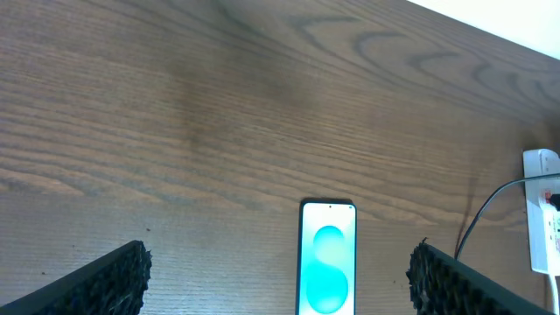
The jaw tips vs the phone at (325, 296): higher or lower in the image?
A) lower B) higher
B
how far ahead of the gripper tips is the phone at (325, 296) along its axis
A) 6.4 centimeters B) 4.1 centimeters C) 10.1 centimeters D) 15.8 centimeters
D
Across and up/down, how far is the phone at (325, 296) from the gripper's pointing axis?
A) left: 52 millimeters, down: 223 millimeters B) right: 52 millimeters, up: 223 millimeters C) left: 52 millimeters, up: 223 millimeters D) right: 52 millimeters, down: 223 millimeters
D
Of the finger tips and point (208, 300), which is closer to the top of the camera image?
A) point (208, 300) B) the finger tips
B
